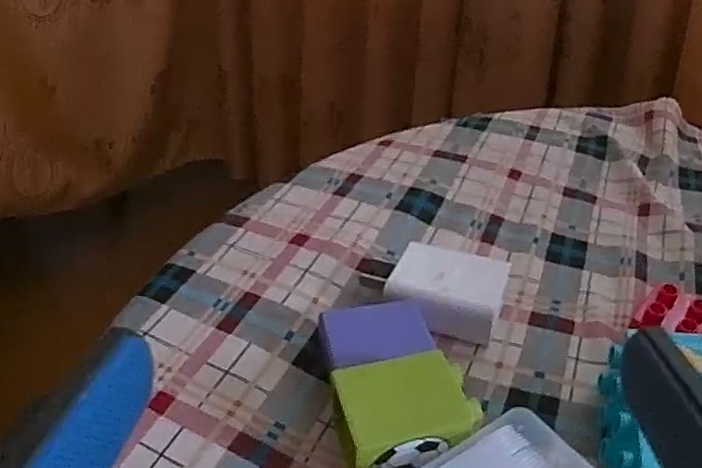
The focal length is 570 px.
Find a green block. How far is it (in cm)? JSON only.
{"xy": [403, 409], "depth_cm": 16.5}
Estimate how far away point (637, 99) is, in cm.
62.7
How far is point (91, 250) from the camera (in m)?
1.148
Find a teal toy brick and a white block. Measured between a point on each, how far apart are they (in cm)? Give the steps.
Teal toy brick: pixel (630, 462), depth ≈ 14.8 cm
White block: pixel (455, 288), depth ≈ 22.7 cm
Gap in the image plane ≈ 6.5 cm
Depth gap = 22.7 - 14.8 = 7.9 cm
Straight-line distance = √(gap in the image plane² + depth gap²) = √(6.5² + 7.9²) = 10.2 cm
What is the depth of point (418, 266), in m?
0.237
